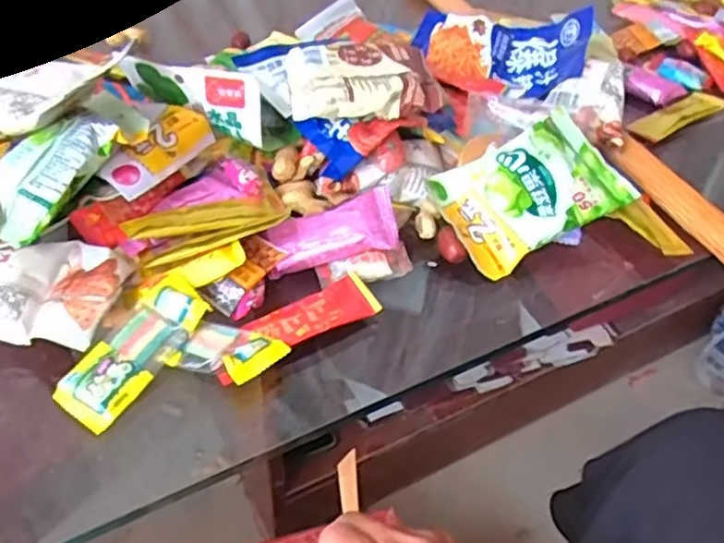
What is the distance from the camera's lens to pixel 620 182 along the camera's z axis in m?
0.493

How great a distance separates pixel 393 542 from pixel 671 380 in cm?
80.9

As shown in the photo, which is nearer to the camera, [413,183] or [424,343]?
[413,183]

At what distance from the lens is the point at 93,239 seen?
0.437 meters

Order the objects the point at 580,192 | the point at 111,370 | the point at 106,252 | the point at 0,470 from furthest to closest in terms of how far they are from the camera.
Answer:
the point at 0,470
the point at 580,192
the point at 106,252
the point at 111,370

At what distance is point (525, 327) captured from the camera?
90.4cm

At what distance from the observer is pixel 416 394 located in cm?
80.9

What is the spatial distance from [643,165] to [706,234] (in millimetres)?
76

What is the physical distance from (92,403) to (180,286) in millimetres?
85

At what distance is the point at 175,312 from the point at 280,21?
0.750 m

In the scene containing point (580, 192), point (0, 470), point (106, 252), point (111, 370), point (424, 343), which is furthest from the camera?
point (424, 343)

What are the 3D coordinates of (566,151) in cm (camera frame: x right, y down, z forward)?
(14.7, -8.6, 49.5)

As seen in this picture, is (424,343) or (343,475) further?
(424,343)

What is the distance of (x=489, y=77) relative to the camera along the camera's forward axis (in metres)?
0.612

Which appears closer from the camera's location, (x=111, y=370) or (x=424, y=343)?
(x=111, y=370)

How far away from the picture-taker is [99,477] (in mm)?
821

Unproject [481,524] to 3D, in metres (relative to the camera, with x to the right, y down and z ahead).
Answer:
(0.157, 0.333, 0.903)

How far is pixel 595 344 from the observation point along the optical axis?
2.899ft

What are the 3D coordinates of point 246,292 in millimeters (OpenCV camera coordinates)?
(-72, 13, 427)

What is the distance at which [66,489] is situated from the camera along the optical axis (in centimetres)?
80.4

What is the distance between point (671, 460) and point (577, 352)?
0.505 meters

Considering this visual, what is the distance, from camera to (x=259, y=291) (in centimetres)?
43.4

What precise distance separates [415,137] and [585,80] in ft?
0.486
